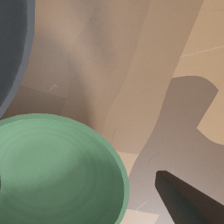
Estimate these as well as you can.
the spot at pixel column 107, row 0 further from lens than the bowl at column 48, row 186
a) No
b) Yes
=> a) No
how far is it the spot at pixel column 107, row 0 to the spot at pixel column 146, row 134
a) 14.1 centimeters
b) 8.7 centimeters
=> b) 8.7 centimeters
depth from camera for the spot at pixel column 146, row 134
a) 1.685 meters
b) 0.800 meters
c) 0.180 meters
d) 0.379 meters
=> c) 0.180 meters
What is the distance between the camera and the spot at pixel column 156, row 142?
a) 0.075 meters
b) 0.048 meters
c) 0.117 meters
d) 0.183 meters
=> d) 0.183 meters
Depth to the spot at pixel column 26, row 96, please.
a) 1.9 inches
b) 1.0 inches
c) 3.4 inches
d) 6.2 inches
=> d) 6.2 inches
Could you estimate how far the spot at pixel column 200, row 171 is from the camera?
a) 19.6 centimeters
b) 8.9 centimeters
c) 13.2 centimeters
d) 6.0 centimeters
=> a) 19.6 centimeters
